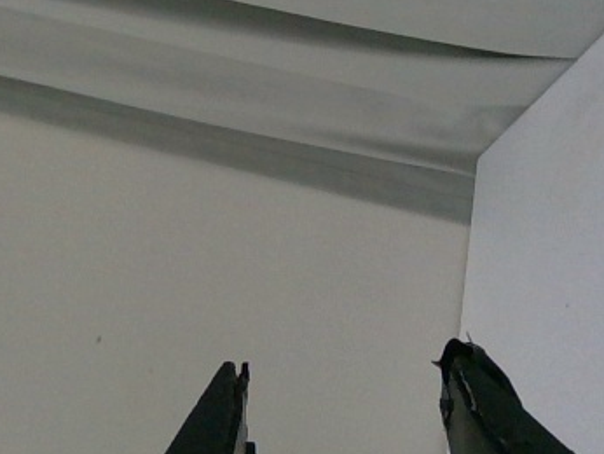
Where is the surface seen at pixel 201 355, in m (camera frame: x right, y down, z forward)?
(-0.118, 0.150, 0.808)

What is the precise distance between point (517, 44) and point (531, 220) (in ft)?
0.570

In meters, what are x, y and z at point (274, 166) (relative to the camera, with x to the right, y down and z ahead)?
(-0.036, -0.077, 0.895)

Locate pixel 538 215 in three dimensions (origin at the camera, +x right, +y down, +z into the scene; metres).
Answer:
(0.231, -0.011, 0.696)

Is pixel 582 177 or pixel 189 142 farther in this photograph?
pixel 189 142

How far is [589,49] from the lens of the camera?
64.8cm

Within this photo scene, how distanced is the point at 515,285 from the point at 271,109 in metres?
0.344

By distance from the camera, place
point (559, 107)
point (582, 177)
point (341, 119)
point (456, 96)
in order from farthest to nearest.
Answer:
1. point (341, 119)
2. point (456, 96)
3. point (559, 107)
4. point (582, 177)

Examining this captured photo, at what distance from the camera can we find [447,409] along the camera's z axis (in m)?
0.099

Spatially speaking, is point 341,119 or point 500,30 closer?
point 500,30

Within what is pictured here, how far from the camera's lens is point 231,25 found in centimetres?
65.9

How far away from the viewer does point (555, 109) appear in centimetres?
69.7

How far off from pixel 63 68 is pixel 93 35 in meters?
0.116

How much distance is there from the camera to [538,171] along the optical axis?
71.1 cm

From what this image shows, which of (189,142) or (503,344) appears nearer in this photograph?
(503,344)

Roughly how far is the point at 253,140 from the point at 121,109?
178 millimetres

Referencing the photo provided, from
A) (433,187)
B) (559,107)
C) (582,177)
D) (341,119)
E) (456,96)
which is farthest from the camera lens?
(433,187)

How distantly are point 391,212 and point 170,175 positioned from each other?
28.5 cm

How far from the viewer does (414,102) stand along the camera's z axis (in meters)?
0.774

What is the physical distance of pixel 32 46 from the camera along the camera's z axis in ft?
2.512

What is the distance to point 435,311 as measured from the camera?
86.1 cm

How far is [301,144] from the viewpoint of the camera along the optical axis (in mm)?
913

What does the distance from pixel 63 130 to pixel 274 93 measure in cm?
28.7
